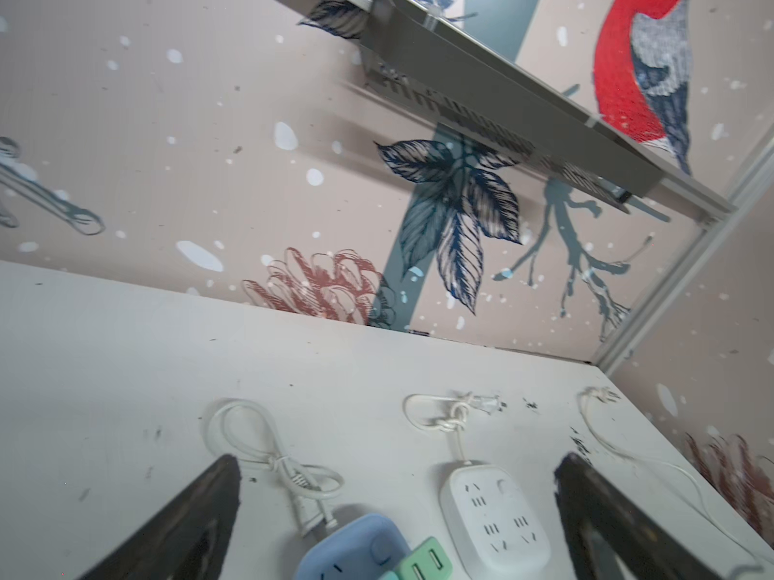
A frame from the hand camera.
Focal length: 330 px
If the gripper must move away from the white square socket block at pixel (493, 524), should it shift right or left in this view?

left

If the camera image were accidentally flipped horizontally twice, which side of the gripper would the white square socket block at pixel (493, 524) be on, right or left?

right

